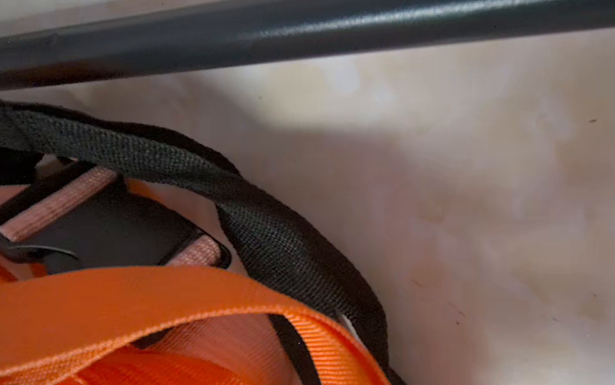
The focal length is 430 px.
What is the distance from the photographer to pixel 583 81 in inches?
4.71

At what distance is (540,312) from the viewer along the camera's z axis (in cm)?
12.0

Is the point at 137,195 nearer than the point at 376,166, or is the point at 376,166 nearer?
the point at 376,166

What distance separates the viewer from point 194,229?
0.171 m

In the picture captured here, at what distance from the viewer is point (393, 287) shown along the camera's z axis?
14.8 centimetres

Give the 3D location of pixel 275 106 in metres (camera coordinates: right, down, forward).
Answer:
(-0.010, -0.030, 0.180)

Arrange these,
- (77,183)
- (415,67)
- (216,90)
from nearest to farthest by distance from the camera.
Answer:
(415,67)
(77,183)
(216,90)

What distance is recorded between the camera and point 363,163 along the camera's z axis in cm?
15.7

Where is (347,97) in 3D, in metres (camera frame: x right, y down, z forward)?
(0.016, -0.032, 0.163)

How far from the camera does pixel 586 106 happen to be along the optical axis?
119 millimetres

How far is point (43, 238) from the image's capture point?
157 mm

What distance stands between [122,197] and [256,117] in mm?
55

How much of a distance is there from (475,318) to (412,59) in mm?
86

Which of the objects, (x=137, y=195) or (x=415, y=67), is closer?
(x=415, y=67)

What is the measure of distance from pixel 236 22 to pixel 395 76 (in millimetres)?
53

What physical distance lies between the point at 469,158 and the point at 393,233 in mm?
36

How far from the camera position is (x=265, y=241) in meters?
0.148

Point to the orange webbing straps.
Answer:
[78, 338]
